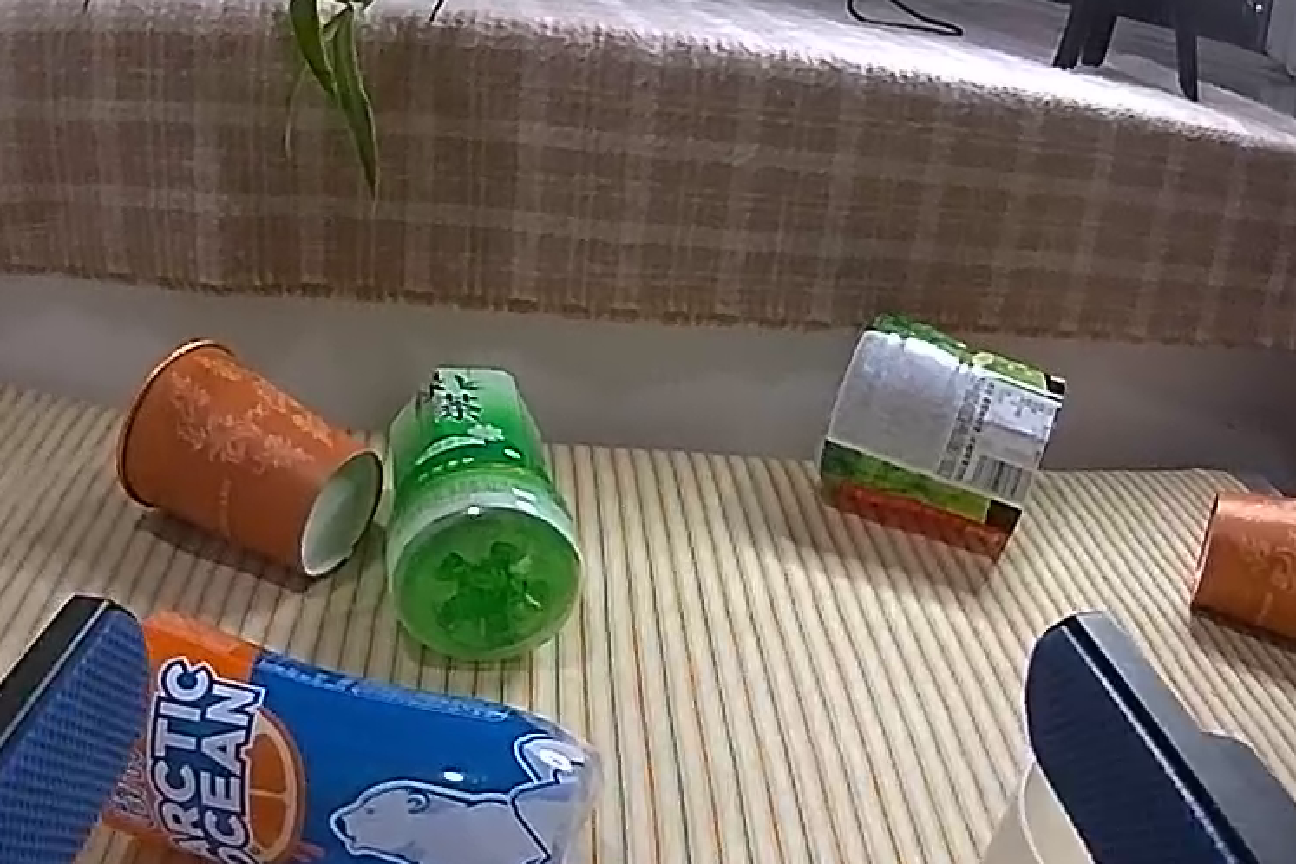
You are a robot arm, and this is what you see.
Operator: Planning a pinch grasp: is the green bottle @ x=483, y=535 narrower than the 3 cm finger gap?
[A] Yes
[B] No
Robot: B
